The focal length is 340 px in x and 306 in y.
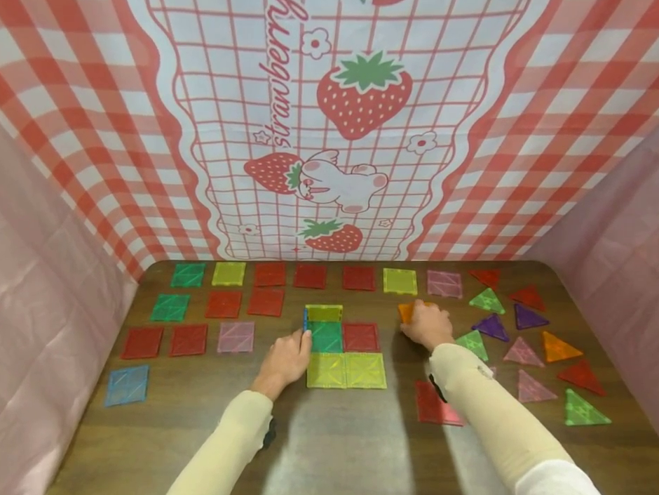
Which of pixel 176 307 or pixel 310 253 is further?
pixel 310 253

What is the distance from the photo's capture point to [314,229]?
740 mm

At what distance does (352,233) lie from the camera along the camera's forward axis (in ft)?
2.493

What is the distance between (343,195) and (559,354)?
54.6cm

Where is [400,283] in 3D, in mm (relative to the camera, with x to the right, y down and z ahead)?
(163, 94, 819)

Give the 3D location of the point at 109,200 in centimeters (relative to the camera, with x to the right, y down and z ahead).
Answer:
(-43.5, -10.4, 62.8)

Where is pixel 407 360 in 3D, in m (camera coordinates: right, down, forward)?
(0.150, 0.245, 0.692)

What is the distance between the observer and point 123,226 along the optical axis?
691 mm

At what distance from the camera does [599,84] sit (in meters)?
0.510

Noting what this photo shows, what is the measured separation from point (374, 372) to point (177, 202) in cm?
53.6

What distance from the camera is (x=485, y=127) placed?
53.8cm

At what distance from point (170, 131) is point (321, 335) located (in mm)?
512

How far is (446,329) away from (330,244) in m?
0.311

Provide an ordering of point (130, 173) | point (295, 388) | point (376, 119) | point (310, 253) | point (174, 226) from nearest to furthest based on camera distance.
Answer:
point (376, 119), point (130, 173), point (295, 388), point (174, 226), point (310, 253)

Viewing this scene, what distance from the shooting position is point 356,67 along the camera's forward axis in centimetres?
42.7

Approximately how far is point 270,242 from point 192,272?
224 millimetres

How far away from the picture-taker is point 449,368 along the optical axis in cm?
53.3

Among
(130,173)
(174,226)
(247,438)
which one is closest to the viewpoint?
(247,438)

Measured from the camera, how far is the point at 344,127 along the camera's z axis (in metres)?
0.503

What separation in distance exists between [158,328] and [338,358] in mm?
392

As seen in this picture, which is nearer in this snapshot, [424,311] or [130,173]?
[130,173]

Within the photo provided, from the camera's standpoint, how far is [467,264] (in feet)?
2.850
